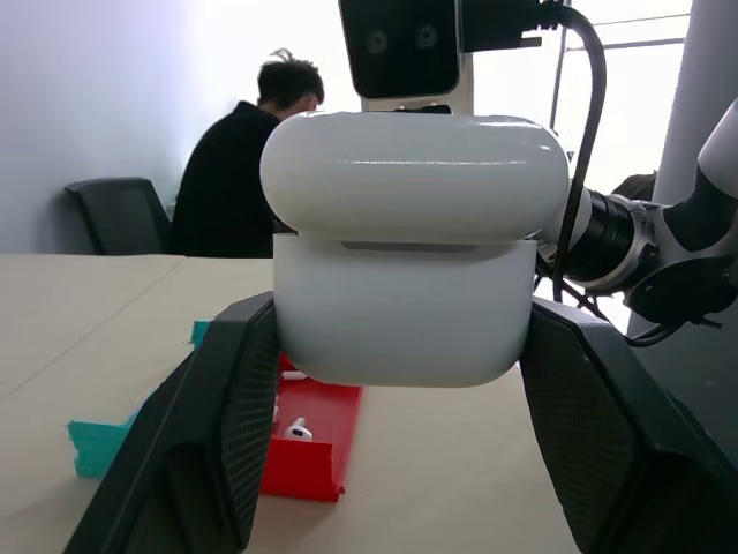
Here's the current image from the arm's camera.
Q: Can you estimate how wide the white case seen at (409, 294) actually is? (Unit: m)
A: 0.050 metres
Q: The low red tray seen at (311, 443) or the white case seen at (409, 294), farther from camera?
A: the low red tray
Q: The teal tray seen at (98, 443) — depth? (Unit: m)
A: 0.261 metres
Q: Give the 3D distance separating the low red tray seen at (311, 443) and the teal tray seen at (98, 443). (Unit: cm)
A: 13.0 centimetres
